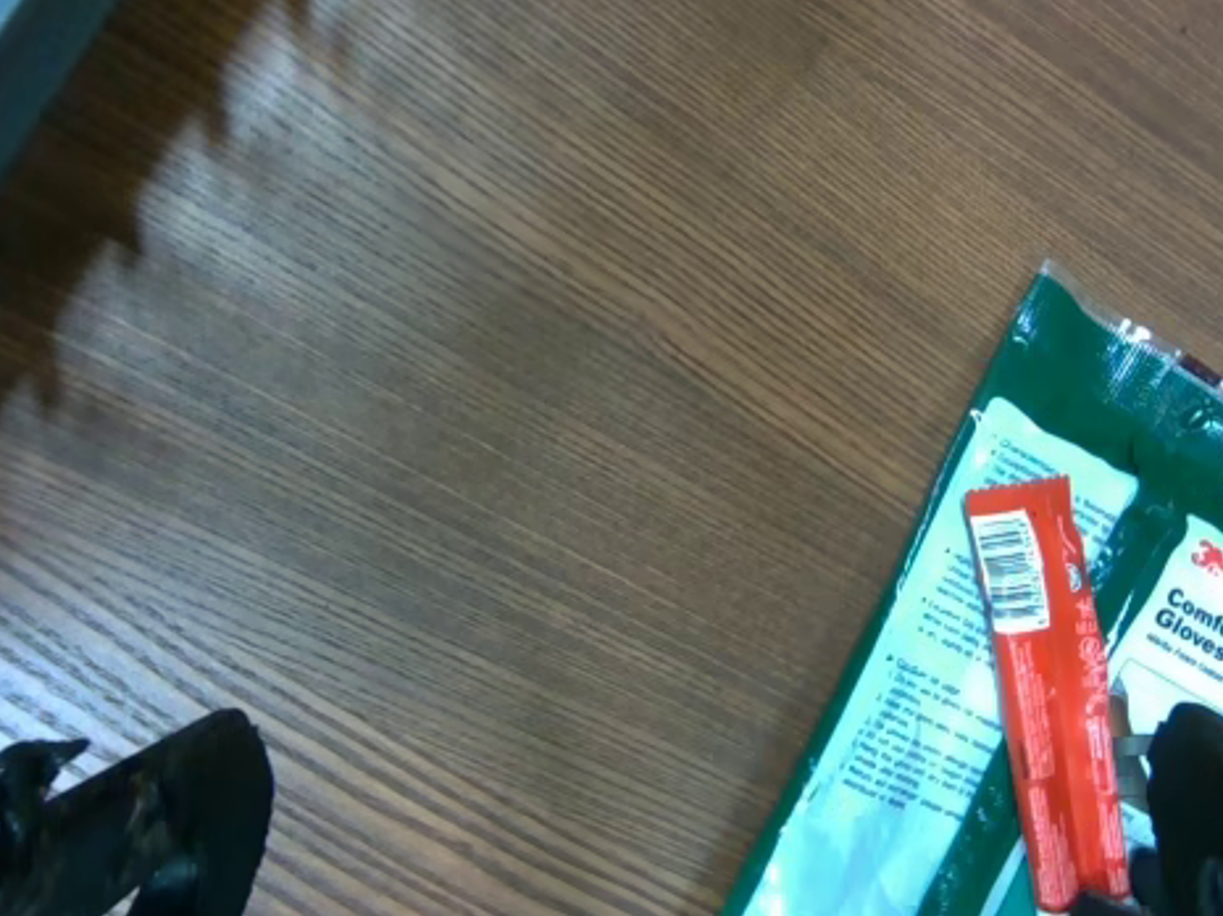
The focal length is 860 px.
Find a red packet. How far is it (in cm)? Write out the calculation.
Position in the image: (1024, 540)
Opposite edges: (999, 705), (1105, 686)
Size in pixels = √((1105 − 999)² + (705 − 686)²) = 108 px
Physical size ≈ 3.1 cm
Distance = focal length × physical size / size in pixels = 860 × 3.1 / 108 = 24.7 cm
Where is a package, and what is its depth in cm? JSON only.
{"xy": [1213, 496], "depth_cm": 26.1}
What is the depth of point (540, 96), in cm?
22.3
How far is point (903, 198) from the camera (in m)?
0.244
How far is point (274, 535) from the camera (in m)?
0.213
